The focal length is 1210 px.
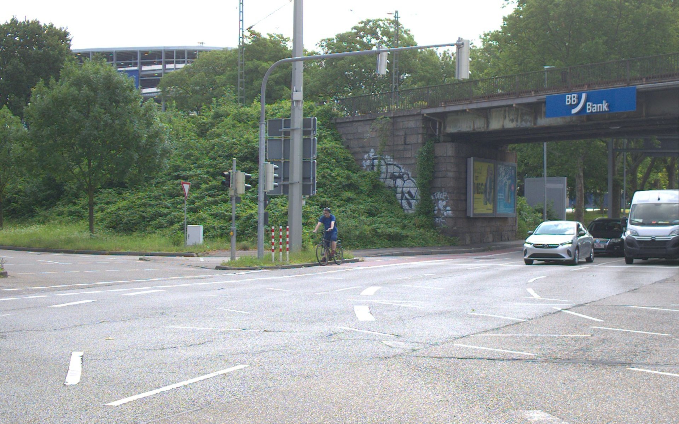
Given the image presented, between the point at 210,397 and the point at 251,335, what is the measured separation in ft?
24.7

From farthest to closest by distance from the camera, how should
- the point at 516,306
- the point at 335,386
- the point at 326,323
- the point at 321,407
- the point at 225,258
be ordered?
1. the point at 225,258
2. the point at 516,306
3. the point at 326,323
4. the point at 335,386
5. the point at 321,407

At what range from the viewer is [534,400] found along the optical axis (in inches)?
433

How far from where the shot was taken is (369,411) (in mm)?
10480

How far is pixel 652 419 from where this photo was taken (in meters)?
9.78

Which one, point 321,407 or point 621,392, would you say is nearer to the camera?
point 321,407

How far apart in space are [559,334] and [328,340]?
3.69 metres

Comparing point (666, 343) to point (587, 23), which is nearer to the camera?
point (666, 343)

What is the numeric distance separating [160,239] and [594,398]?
4844 cm

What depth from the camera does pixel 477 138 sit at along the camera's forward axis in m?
56.4

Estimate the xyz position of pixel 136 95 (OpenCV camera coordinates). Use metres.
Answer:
(-9.51, -5.30, 57.37)

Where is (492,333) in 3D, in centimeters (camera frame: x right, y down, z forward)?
(244, 197, 1909)

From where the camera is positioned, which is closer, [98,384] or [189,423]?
[189,423]

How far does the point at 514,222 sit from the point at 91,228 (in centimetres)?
2332

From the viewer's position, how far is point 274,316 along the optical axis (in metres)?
23.2

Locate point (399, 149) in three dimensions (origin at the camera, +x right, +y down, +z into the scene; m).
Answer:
(3.09, -2.84, 59.89)

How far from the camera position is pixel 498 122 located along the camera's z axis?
54.5 m

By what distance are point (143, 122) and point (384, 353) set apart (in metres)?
43.0

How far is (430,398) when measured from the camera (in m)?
11.2

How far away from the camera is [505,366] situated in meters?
14.1

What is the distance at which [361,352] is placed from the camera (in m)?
16.2

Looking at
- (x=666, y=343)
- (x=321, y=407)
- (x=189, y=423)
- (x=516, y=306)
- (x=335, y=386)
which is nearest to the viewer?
(x=189, y=423)

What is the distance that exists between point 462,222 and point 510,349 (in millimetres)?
40658
